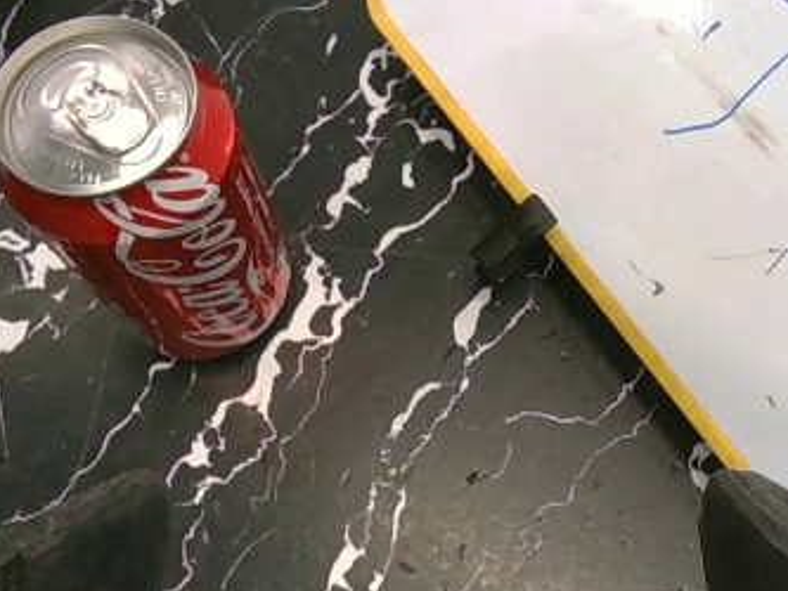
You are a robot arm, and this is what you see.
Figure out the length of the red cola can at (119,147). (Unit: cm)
Maybe 11.6 cm.
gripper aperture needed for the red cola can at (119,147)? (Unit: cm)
Probably around 6.1 cm.
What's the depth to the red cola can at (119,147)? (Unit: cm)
23.4 cm from the camera.
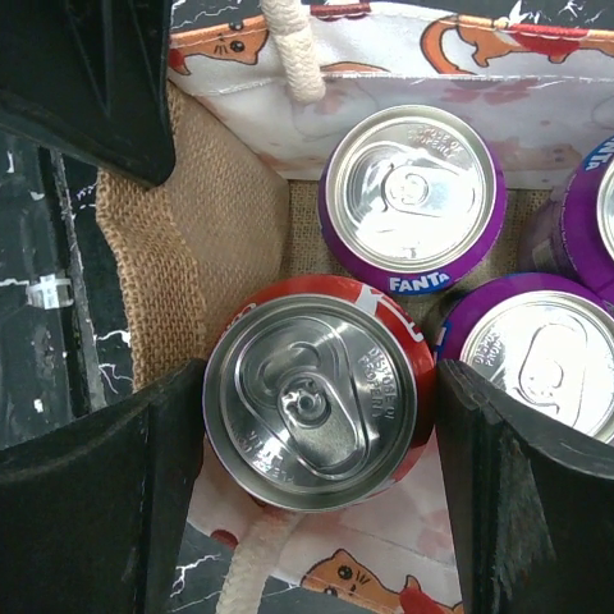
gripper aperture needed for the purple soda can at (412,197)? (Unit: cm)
Probably around 5.8 cm.
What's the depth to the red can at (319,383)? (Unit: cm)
12.2 cm from the camera.
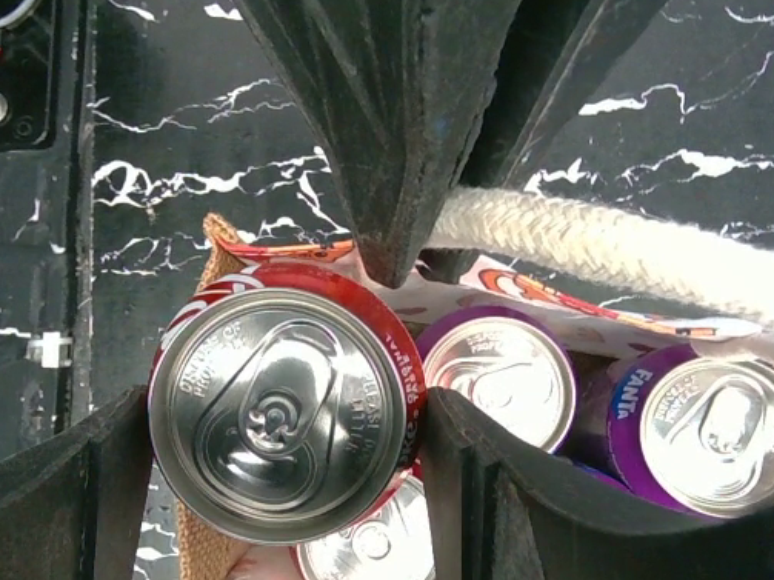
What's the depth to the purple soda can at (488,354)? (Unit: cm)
20.9 cm from the camera.
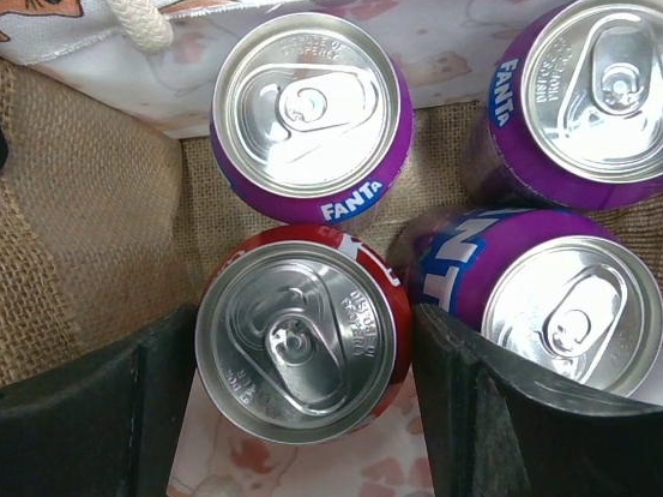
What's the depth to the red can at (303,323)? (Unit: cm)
12.1 cm from the camera.
